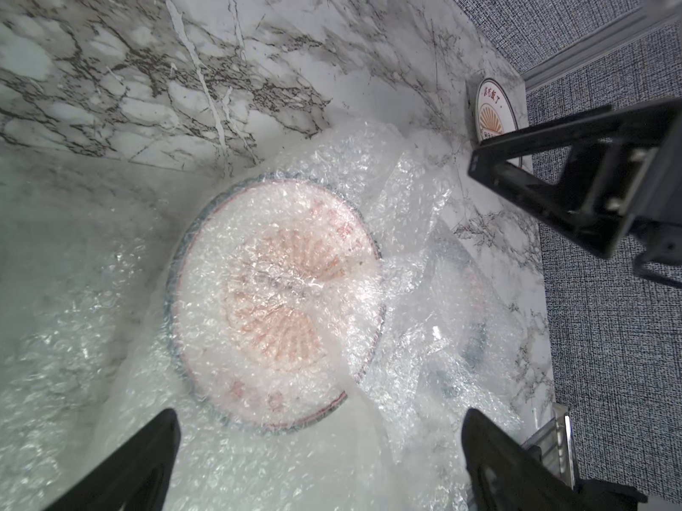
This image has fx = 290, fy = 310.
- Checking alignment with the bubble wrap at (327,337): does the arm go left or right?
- Right
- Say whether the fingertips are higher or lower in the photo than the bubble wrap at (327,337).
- Lower
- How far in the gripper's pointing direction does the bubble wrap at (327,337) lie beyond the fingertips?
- 0.118 m
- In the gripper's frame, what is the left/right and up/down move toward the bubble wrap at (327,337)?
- Right: 0.011 m, down: 0.070 m
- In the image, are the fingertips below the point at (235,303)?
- Yes
